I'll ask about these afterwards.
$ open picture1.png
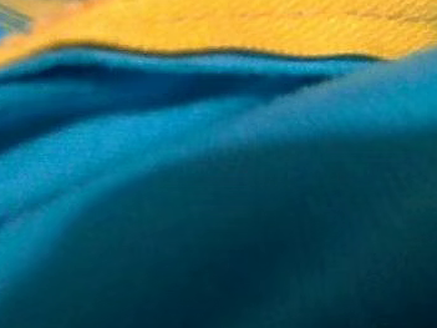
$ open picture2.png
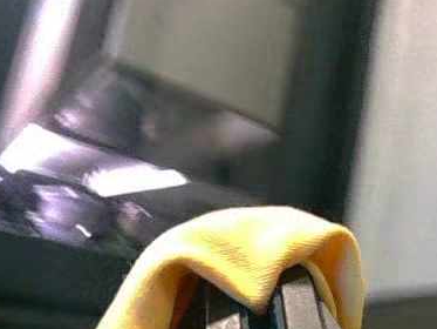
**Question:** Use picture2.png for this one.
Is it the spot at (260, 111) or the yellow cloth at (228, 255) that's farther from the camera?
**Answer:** The spot at (260, 111) is the more distant one.

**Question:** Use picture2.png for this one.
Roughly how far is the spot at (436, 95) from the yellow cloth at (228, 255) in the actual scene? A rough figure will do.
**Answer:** Straight line: 69cm.

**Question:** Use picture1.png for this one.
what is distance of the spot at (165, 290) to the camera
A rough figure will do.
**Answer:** Looks like 7cm.

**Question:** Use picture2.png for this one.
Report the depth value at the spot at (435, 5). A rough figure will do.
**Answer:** It's about 74cm away.

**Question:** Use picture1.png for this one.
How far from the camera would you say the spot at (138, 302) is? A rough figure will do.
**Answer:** 7cm from the camera.

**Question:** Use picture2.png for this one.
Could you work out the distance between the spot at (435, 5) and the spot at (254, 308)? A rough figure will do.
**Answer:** Around 78cm.

